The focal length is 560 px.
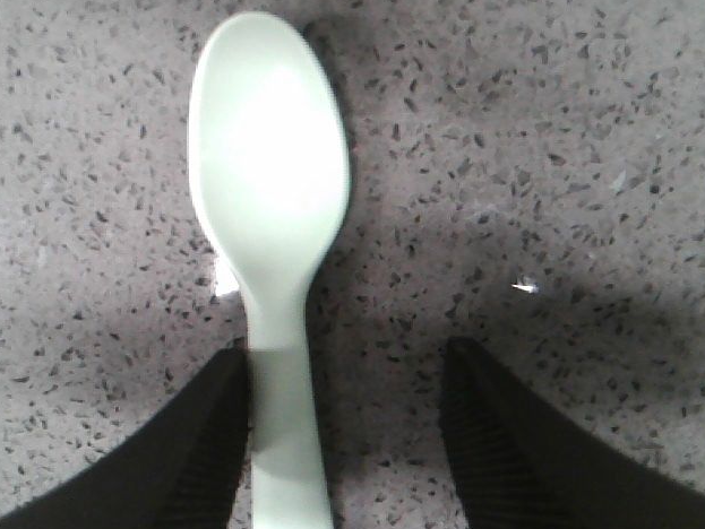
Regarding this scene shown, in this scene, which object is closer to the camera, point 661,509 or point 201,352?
point 661,509

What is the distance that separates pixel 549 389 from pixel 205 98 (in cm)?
9.6

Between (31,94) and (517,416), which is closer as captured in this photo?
(517,416)

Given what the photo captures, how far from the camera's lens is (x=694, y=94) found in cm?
11.4

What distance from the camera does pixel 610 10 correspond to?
0.112 m

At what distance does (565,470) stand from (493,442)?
1.5 centimetres

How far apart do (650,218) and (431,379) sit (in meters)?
0.058

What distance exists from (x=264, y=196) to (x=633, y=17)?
8.2cm

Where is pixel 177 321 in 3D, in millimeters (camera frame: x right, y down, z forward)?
(-40, 13, 129)

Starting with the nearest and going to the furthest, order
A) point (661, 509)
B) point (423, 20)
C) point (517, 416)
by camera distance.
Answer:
point (661, 509) → point (517, 416) → point (423, 20)

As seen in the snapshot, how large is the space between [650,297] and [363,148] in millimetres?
69

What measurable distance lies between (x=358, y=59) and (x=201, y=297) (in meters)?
0.063

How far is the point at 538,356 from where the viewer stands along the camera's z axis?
0.413 ft

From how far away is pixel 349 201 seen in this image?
0.121 metres

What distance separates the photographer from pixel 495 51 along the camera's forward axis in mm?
114

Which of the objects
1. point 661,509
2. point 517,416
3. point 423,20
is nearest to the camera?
point 661,509

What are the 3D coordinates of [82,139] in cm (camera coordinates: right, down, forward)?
(-6.0, -2.8, 12.3)

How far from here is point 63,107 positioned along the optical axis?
4.78 inches

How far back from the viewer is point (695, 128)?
11.5 cm

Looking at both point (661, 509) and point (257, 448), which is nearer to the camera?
point (661, 509)

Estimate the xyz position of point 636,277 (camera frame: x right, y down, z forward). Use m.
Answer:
(0.060, 0.003, 0.121)

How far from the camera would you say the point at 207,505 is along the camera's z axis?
0.085 metres

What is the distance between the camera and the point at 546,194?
11.9 centimetres
